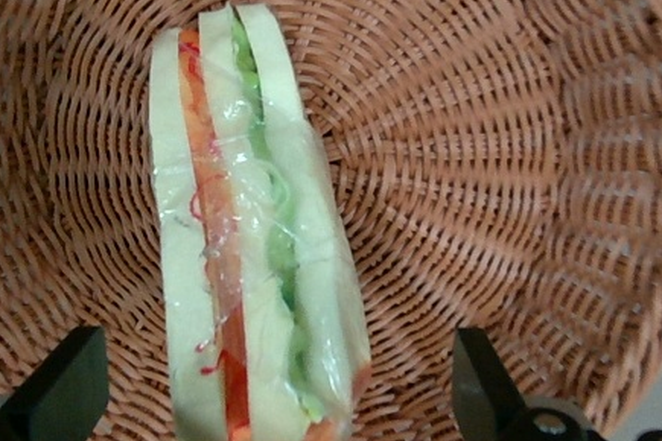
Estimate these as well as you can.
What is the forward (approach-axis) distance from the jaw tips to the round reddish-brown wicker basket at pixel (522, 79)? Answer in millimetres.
76 mm

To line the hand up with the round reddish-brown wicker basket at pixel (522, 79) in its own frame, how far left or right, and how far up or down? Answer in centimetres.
8.8 cm right and 6.7 cm up

